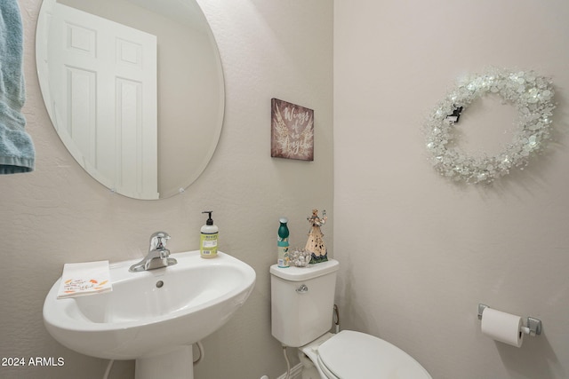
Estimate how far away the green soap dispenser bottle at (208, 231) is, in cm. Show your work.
Edges: (210, 210), (208, 258)
Physical size: about 18.7 cm
Size in the image = sqrt((210 - 208)^2 + (258 - 210)^2) = 48 px
Focal length: about 250 px
Distance from the camera = focal length * physical size / size in the image = 250 * 18.7 / 48 = 97.4 cm
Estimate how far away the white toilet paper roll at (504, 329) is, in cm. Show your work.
Edges: (480, 322), (523, 335)
Physical size: about 17.6 cm
Size in the image = sqrt((523 - 480)^2 + (335 - 322)^2) = 45 px
Distance from the camera = focal length * physical size / size in the image = 250 * 17.6 / 45 = 97.8 cm
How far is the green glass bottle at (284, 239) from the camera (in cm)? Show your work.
Edges: (283, 217), (283, 268)
Physical size: about 24.7 cm
Size in the image = 268 - 217 = 51 px
Distance from the camera = focal length * physical size / size in the image = 250 * 24.7 / 51 = 121.1 cm
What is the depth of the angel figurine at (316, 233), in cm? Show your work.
Edges: (315, 209), (316, 263)
Physical size: about 28.2 cm
Size in the image = sqrt((316 - 315)^2 + (263 - 209)^2) = 54 px
Distance from the camera = focal length * physical size / size in the image = 250 * 28.2 / 54 = 130.6 cm
